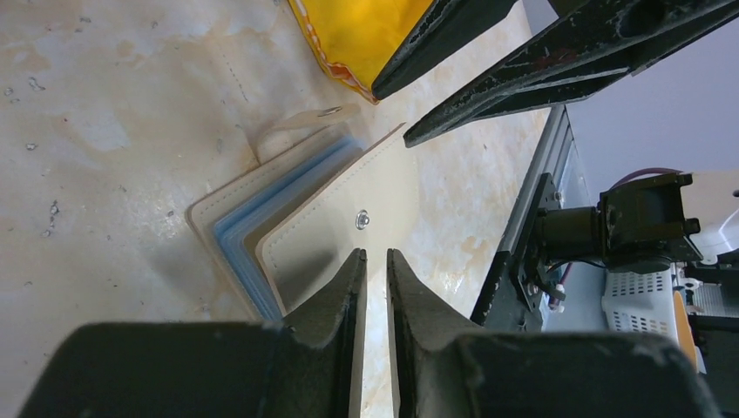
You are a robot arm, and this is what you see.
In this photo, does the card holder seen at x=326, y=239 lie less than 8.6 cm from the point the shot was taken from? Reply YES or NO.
NO
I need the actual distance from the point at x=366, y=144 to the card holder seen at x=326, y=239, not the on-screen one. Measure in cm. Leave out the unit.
10.1
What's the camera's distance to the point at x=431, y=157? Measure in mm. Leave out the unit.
290
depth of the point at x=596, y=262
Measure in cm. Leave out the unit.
40.0
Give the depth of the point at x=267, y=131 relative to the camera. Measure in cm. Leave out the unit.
17.3
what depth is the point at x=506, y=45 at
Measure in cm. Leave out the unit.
45.6
